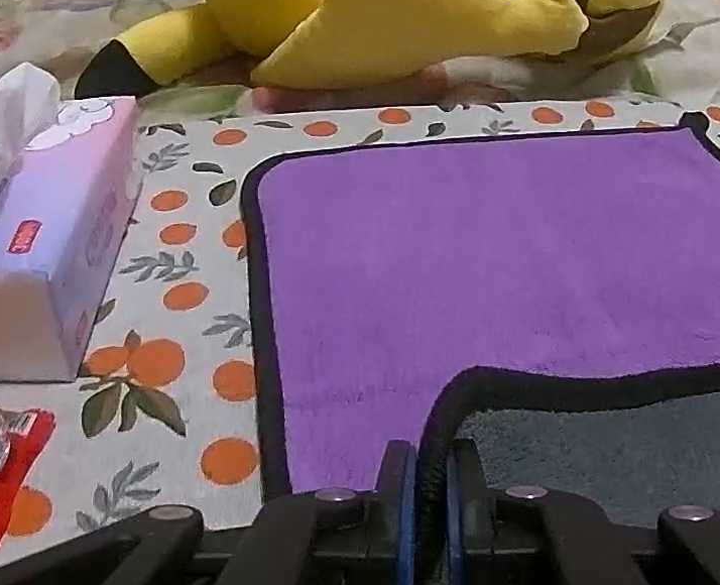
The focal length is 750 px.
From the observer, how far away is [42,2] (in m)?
0.750

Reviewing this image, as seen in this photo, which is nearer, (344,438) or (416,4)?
(344,438)

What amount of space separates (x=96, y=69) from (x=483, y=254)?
1.197 feet

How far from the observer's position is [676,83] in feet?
1.928

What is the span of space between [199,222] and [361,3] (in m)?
0.184

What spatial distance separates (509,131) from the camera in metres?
0.467

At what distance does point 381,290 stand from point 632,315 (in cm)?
11.2

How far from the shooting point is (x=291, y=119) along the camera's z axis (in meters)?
0.480

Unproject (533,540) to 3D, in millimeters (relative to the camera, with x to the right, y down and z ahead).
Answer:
(24, 35, 100)

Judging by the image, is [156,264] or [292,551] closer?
[292,551]

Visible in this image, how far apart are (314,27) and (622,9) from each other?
9.94 inches

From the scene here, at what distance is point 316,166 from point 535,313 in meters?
0.166

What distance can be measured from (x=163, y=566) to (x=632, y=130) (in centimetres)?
45.2

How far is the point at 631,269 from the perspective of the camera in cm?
34.3

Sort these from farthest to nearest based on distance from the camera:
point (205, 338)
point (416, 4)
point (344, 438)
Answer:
point (416, 4) → point (205, 338) → point (344, 438)

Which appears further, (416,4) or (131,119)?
(416,4)

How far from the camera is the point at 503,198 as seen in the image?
1.291 feet

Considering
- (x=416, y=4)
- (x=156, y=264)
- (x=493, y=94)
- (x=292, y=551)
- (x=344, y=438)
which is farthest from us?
(x=493, y=94)

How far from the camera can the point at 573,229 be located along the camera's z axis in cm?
37.1

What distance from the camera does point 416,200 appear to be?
15.49 inches

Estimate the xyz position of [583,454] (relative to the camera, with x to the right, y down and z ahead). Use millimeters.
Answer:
(58, 43, 187)

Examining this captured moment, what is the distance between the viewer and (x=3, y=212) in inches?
11.14

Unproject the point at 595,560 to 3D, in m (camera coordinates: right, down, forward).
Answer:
(0.027, 0.032, 0.081)
